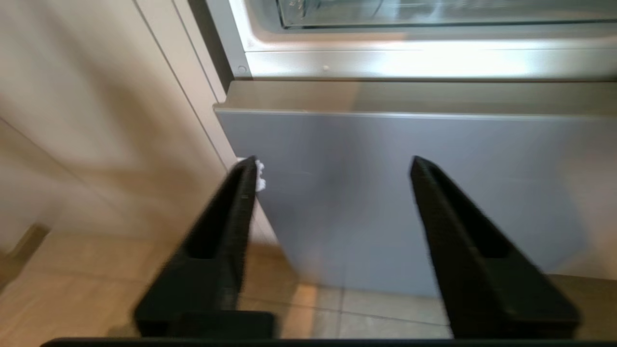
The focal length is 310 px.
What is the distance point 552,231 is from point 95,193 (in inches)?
41.17

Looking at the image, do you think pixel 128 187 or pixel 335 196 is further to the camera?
pixel 128 187

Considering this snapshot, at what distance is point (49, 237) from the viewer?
49.40 inches

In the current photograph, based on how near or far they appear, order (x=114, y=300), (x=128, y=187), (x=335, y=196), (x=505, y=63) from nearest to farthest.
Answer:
(x=505, y=63) → (x=335, y=196) → (x=128, y=187) → (x=114, y=300)

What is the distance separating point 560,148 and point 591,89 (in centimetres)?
7.0

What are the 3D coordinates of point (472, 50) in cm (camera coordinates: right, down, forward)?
(19.0, -13.8, 36.2)

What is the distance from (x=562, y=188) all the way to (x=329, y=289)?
73.4cm

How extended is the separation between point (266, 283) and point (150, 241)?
46.1 cm

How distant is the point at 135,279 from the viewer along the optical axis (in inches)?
43.81

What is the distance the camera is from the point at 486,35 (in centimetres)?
35.4

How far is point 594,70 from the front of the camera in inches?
13.98

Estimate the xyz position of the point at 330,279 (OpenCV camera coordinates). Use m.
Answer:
(0.066, 0.321, 0.926)

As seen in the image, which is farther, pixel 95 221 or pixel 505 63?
pixel 95 221

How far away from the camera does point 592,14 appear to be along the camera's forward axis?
0.335 metres

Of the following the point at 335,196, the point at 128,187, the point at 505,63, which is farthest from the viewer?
the point at 128,187

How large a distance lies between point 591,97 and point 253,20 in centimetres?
39.2

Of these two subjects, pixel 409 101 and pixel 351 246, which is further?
pixel 351 246

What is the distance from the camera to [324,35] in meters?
0.385

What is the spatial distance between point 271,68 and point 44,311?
1.287 m

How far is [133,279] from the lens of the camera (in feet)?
3.646

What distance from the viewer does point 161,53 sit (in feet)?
1.420

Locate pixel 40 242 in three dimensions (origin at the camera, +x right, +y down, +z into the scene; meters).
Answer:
(-1.062, 0.286, 1.243)

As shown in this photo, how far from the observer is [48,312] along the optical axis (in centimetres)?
109.8
